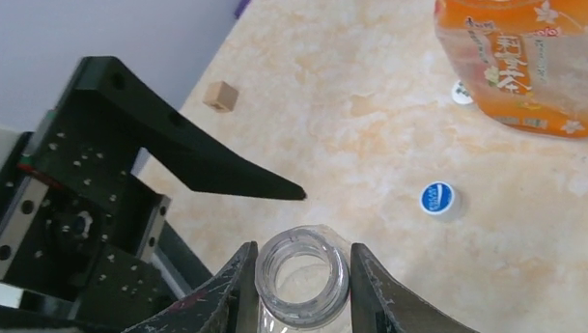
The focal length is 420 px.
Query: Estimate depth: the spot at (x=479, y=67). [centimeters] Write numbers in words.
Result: twenty-nine centimetres
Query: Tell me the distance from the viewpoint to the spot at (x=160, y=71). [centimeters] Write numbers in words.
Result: seventy centimetres
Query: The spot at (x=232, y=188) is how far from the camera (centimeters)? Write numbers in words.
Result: twenty-five centimetres
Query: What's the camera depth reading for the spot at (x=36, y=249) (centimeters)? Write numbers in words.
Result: eighteen centimetres
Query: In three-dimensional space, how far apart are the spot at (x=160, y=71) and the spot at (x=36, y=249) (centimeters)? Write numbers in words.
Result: fifty-six centimetres
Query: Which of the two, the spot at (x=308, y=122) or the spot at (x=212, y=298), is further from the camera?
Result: the spot at (x=308, y=122)
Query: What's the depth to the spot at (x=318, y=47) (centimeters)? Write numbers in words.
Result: fifty-two centimetres
